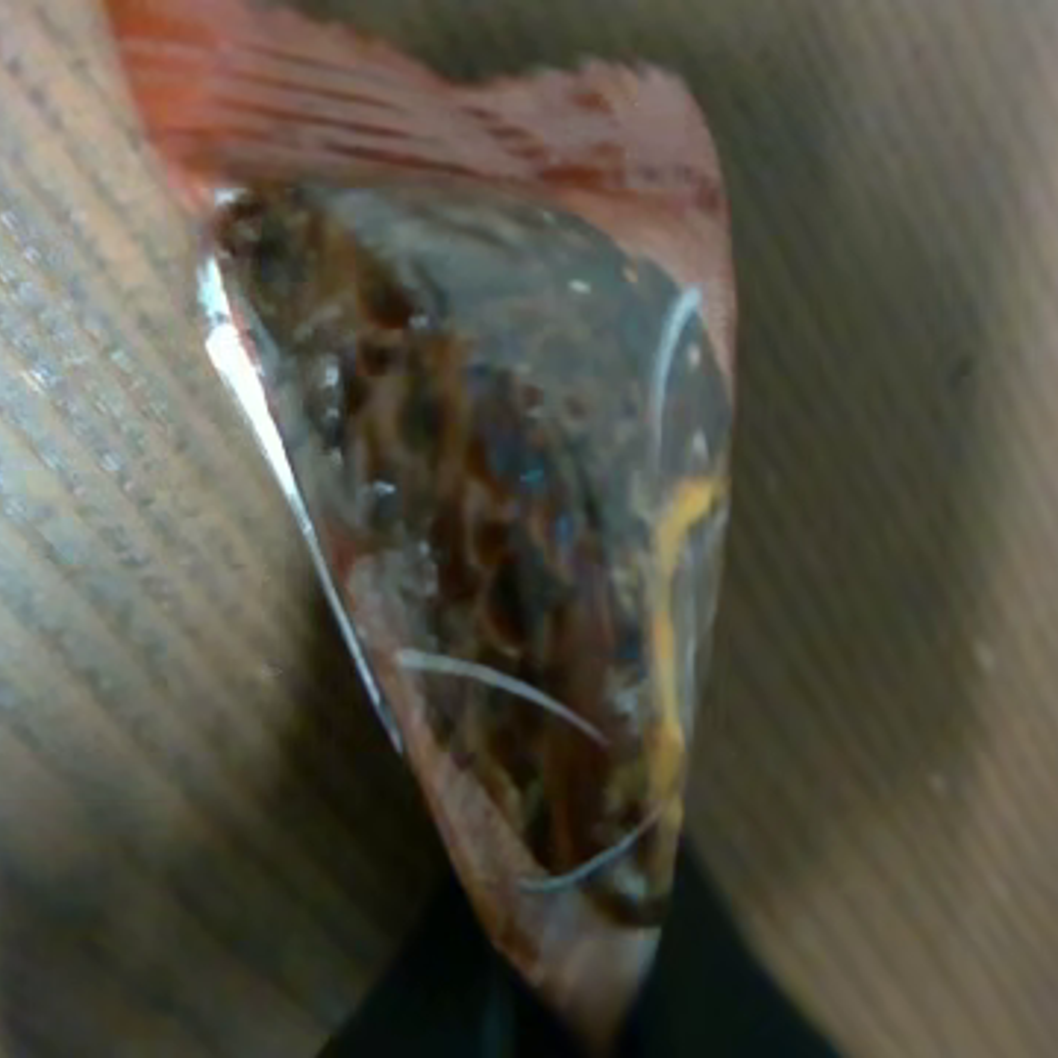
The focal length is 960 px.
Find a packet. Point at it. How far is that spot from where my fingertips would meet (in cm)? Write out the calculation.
Where the fingertips would meet: at (533, 874), depth ~ 9.5 cm
Packet: at (468, 268), depth ~ 6.8 cm
Forward = object depth - fingertip depth = 6.8 - 9.5 = -2.7 cm
Right of the fingertips ~ -0.5 cm
Down from the fingertips ~ -5.3 cm
Total distance = sqrt(forward**2 + right**2 + down**2) = sqrt((-2.7)**2 + (-0.5)**2 + (-5.3)**2) = 6.0 cm
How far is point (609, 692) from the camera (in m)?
0.065
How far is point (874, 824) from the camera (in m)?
0.121
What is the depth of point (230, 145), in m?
0.074
